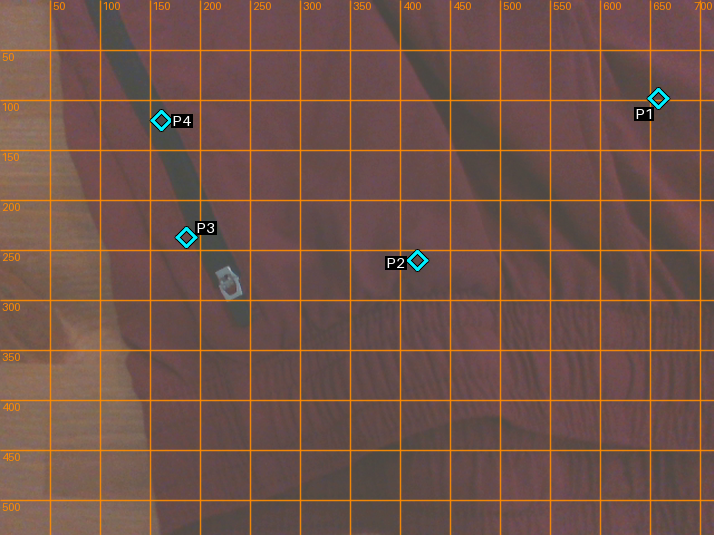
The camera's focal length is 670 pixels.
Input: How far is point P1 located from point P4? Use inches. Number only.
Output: 7.2
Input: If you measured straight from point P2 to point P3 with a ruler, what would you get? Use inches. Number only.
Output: 3.2
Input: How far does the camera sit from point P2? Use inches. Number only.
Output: 9.3
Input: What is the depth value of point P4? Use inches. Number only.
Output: 9.9
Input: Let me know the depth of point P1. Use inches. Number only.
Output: 9.9
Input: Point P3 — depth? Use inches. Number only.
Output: 9.5
